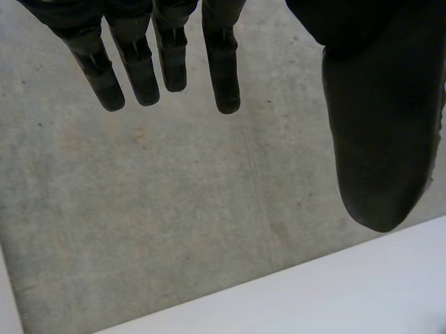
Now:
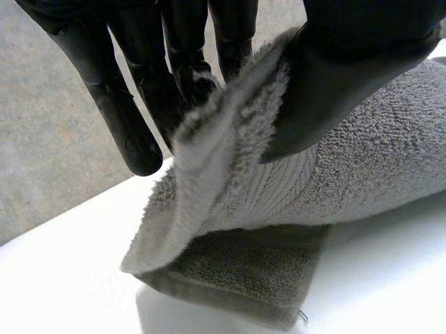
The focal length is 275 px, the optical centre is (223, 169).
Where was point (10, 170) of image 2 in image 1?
[80, 274]
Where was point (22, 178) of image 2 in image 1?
[88, 284]
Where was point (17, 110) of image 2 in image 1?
[105, 220]
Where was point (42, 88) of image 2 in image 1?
[131, 204]
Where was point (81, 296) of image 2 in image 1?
out of view
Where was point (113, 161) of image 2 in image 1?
[173, 282]
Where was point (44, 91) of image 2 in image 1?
[132, 207]
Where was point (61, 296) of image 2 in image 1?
out of view
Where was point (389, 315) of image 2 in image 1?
out of view
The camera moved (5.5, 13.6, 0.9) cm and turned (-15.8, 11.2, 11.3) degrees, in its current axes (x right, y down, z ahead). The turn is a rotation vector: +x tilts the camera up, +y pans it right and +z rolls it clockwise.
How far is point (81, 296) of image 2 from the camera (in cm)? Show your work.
Same point in image 1: out of view, so can't triangulate
Depth by eye ≈ 37.9 cm
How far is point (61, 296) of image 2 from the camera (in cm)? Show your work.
Same point in image 1: out of view, so can't triangulate
Depth by eye ≈ 39.1 cm
